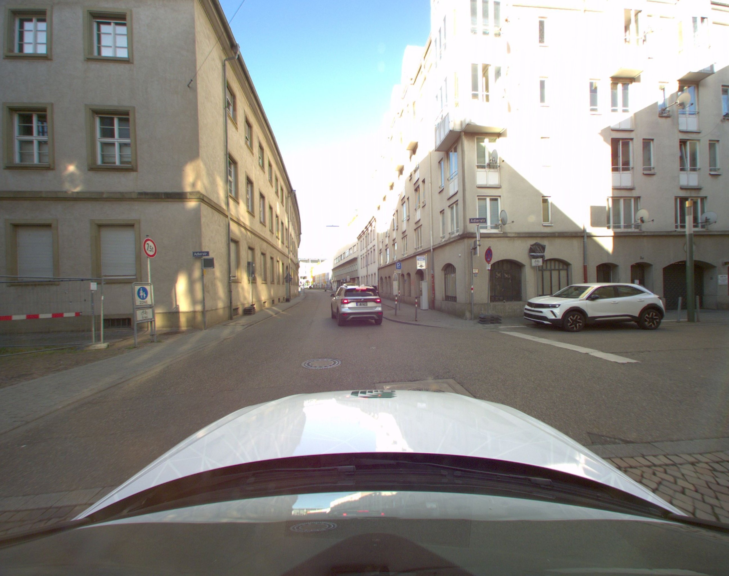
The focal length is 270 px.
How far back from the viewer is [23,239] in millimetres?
10214

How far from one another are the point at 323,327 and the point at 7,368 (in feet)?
23.7

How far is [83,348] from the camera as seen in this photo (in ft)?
24.7

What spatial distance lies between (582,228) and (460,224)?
18.0ft

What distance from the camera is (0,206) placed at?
32.5 feet

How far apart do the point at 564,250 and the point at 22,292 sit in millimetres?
21649

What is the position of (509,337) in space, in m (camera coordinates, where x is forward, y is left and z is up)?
(7.43, -3.81, -1.39)

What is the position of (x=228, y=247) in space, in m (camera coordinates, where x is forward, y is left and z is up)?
(13.19, 6.84, 1.85)

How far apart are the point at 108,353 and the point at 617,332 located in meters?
14.0

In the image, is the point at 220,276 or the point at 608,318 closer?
the point at 608,318

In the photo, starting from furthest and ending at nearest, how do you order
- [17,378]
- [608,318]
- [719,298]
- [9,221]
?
[719,298]
[9,221]
[608,318]
[17,378]

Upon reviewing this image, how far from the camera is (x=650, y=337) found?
732 centimetres

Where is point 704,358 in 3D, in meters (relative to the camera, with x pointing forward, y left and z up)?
(5.11, -6.27, -1.33)

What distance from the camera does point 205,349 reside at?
7.29 m

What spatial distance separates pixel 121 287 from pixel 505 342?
43.8ft

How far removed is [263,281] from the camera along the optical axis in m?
19.4

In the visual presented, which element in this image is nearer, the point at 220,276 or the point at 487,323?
the point at 487,323

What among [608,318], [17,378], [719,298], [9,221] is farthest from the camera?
[719,298]

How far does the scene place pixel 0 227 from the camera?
995cm

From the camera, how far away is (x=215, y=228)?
467 inches

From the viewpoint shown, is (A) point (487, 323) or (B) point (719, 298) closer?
(A) point (487, 323)

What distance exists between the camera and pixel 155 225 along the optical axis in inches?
411

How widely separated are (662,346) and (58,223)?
18.9 m
